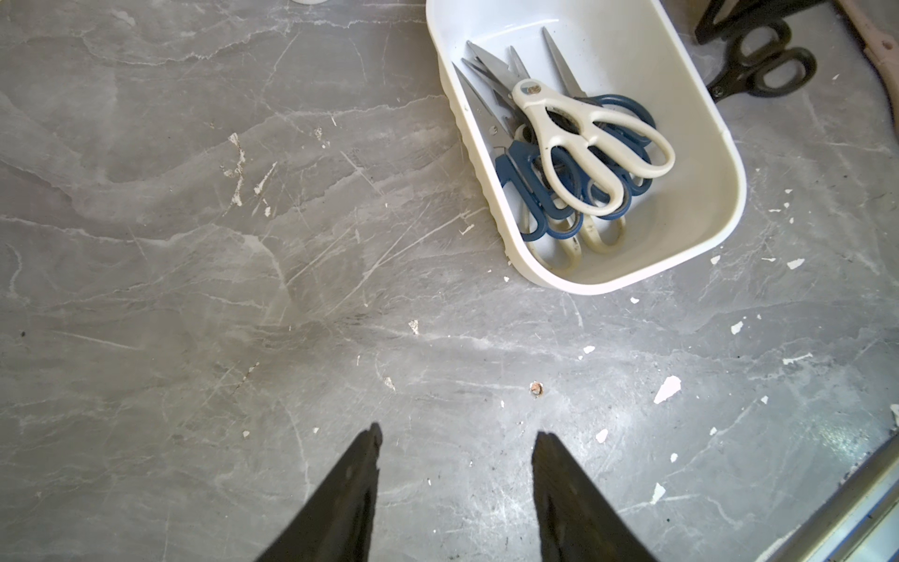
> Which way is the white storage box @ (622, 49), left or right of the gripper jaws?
right
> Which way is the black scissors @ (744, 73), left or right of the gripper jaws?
right
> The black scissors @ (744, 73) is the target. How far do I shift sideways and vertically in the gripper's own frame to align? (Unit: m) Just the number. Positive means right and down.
[0.268, -0.111]
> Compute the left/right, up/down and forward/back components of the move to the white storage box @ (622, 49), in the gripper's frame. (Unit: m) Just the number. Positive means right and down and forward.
[0.145, -0.126, 0.254]
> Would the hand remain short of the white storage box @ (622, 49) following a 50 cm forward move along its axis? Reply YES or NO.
NO
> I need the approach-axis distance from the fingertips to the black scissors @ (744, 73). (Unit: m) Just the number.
0.270
